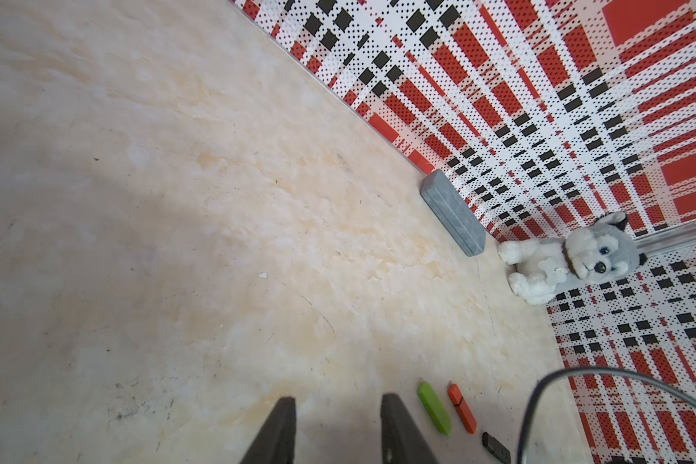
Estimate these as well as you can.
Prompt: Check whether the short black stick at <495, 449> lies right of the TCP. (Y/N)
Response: Y

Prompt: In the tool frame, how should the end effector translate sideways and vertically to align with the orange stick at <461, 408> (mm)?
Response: right by 158 mm and down by 243 mm

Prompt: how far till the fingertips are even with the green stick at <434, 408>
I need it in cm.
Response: 15.0 cm

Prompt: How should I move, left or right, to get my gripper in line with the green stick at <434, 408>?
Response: right

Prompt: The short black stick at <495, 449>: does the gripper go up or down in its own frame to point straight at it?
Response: down

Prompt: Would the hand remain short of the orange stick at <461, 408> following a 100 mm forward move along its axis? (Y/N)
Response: Y

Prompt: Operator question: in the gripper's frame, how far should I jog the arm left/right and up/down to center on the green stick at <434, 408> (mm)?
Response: right by 112 mm and down by 212 mm

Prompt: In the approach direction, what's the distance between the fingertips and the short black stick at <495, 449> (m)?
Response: 0.159 m

